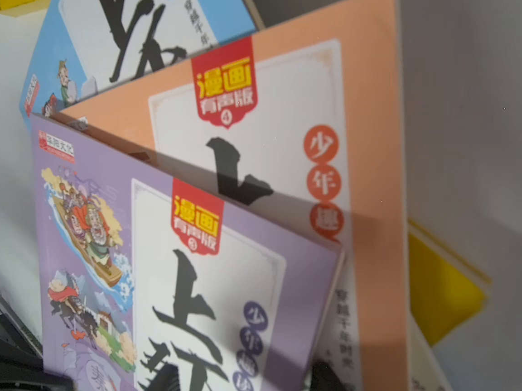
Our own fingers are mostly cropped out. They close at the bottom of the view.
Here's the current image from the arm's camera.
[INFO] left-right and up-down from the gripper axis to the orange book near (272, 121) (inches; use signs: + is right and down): +0.3, -2.8
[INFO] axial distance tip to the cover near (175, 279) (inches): 1.2
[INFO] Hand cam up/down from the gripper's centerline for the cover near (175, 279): up
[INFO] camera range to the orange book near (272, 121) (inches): 3.3
